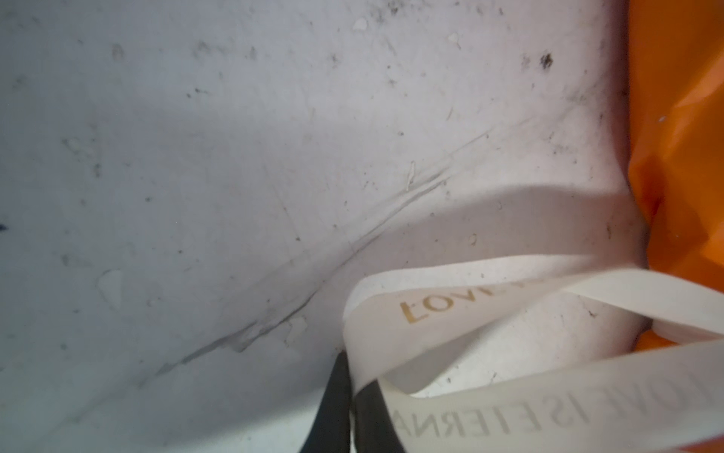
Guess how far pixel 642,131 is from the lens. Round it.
I'd estimate 11 centimeters.
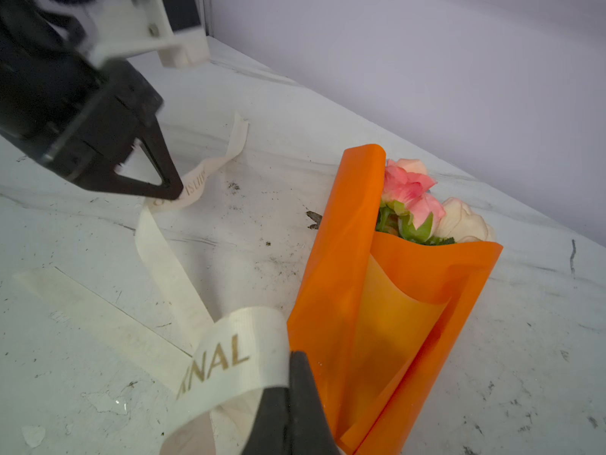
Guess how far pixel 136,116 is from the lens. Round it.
I'd estimate 14 centimeters.
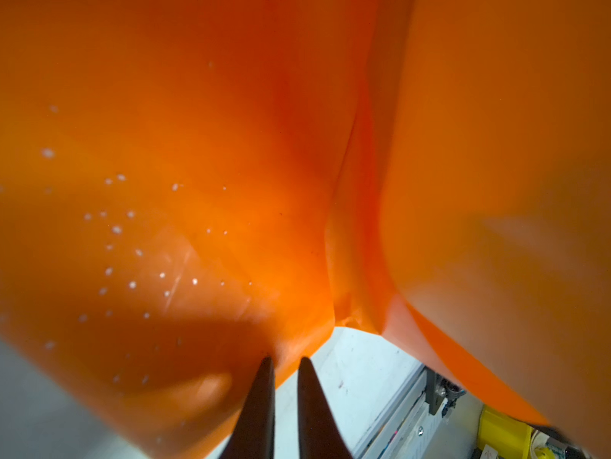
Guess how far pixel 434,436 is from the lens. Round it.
I'd estimate 36 centimeters.
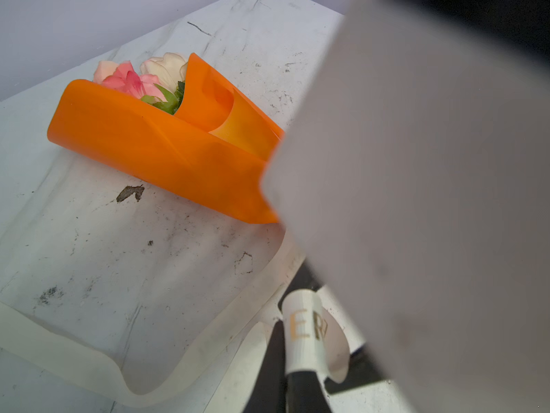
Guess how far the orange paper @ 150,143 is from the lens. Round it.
I'd estimate 24 centimeters.
